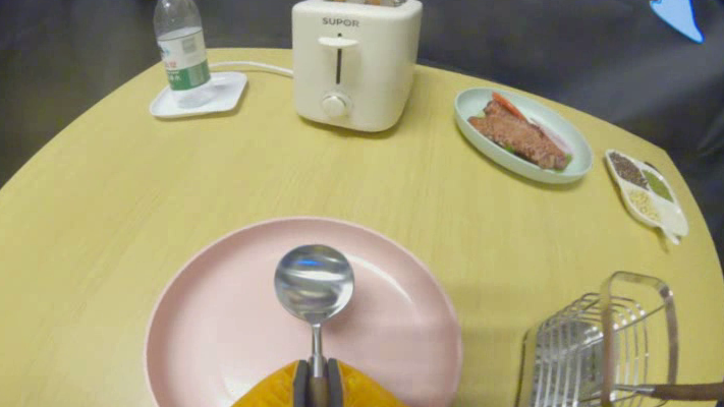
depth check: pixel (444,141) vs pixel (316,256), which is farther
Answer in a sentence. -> Pixel (444,141) is further away.
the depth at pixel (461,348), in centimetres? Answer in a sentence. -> It's about 18.6 centimeters away.
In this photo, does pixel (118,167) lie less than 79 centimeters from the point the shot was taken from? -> Yes.
